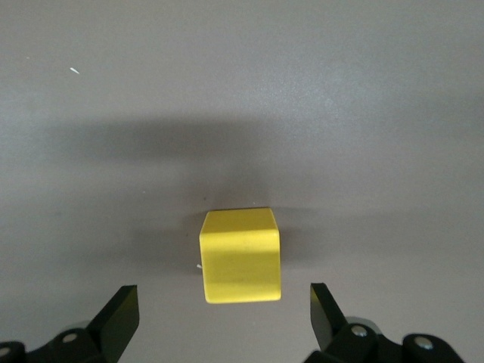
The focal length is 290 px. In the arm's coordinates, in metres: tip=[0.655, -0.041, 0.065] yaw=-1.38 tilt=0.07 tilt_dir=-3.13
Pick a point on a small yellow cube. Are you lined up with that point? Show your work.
Small yellow cube: at (240, 255)
Spot straight below the gripper: (226, 270)
Offset right in the picture ≈ 0.009 m
Offset up in the picture ≈ 0.010 m
Picture right, in the arm's axes = (cos(yaw), sin(yaw)) = (cos(-1.38), sin(-1.38)) = (0.190, -0.982)
Picture up, in the arm's axes = (-sin(yaw), cos(yaw)) = (0.982, 0.190)
Move = offset right · picture right + offset up · picture up = 0.009 · (0.190, -0.982) + 0.010 · (0.982, 0.190) = (0.012, -0.007) m
Goal = tip + move = (0.655, -0.041) + (0.012, -0.007) = (0.667, -0.048) m
Length of the move = √(0.012² + (-0.007)²) = 0.014 m
Lined up (within 0.02 m)? 0.014 < 0.02, so yes
